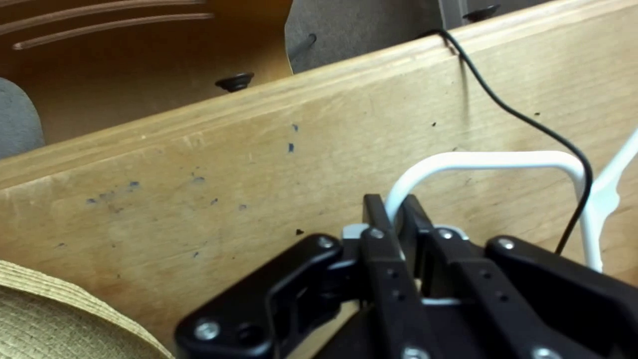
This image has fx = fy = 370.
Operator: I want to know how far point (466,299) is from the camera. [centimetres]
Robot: 9.3 cm
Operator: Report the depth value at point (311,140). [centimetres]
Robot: 20.7 cm
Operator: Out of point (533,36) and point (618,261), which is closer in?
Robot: Point (533,36)
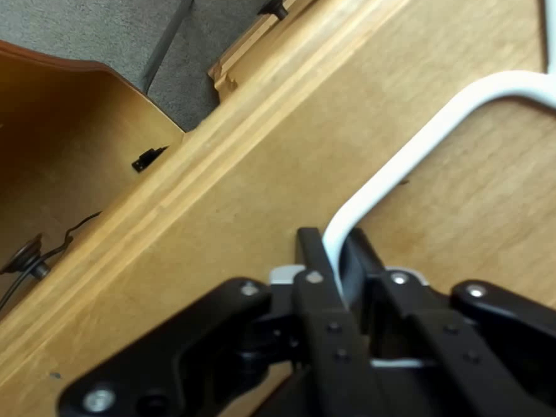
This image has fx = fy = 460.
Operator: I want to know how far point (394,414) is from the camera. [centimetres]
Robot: 8.3 cm
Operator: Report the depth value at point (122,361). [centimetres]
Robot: 9.1 cm
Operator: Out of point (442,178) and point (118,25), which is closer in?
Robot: Point (442,178)
